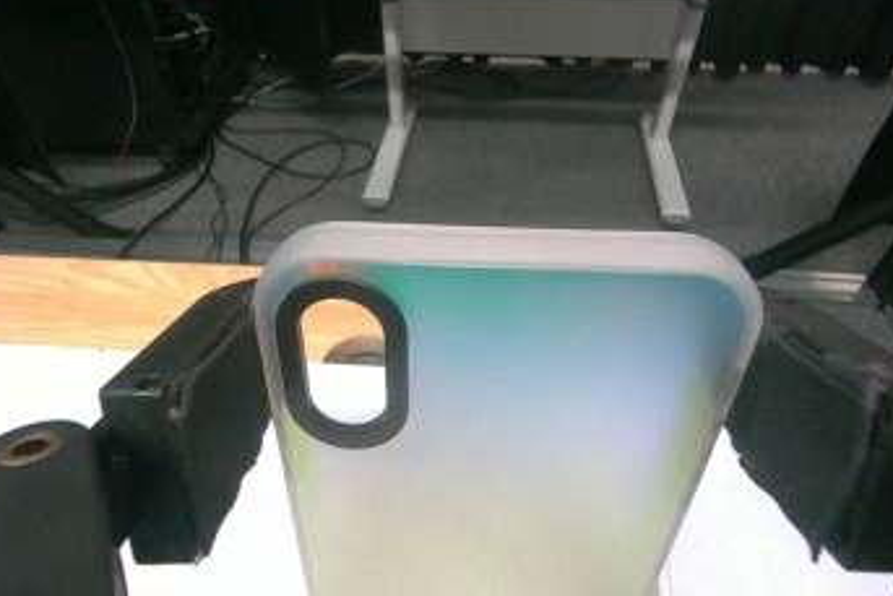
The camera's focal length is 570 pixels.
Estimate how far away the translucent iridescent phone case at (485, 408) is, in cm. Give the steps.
True size ≈ 6.4 cm
Edge pixels: (272, 408), (727, 408)
Apparent size = 727 − 272 = 455 px
Depth = focal length × true size / apparent size = 570 × 6.4 / 455 = 8.0 cm
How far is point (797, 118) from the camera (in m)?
1.75
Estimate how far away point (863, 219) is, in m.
1.06
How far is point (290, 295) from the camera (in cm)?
7.1
